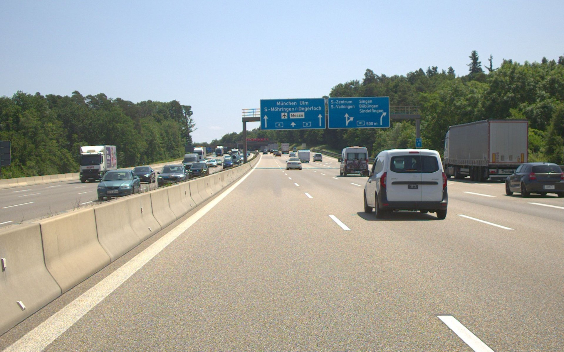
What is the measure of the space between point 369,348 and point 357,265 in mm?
6518

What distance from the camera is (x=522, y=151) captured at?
62.6 metres

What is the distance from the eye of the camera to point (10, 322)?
8.79 metres

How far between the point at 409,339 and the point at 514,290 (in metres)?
3.59

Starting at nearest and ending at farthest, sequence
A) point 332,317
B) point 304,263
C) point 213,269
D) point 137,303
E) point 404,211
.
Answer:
point 332,317 → point 137,303 → point 213,269 → point 304,263 → point 404,211

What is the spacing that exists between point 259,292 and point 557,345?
4.16m

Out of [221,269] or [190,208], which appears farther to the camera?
[190,208]

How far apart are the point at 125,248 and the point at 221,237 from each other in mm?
4309

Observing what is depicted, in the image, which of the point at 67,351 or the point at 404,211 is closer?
the point at 67,351

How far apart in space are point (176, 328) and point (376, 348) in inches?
76.1

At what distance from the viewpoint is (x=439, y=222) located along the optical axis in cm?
2436

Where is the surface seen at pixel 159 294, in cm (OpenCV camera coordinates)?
(-137, 138, 1144)

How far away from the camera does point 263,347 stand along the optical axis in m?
8.22

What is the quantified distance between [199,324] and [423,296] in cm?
302

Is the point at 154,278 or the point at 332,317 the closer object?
the point at 332,317

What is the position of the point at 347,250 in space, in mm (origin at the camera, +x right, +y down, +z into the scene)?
(1132, 1308, 17051)

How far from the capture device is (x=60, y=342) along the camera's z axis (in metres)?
8.45

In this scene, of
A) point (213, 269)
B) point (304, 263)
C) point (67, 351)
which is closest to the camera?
point (67, 351)

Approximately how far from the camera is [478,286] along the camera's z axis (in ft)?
40.2

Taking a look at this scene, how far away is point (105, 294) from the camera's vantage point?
11378 mm

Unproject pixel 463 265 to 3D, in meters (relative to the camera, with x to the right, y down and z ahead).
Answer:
(2.67, 1.35, 14.62)

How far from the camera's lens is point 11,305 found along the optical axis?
9.04 metres

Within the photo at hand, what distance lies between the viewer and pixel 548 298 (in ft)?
36.4
